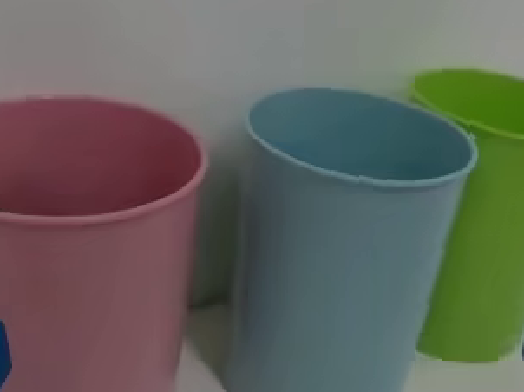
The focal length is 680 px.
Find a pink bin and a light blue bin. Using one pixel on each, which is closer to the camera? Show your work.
Pink bin: at (89, 255), depth ≈ 34.3 cm
Light blue bin: at (344, 229), depth ≈ 42.5 cm
Depths: 34.3 < 42.5
Closer: pink bin
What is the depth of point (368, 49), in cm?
60.6
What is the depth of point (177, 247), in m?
0.389
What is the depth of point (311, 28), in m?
0.563
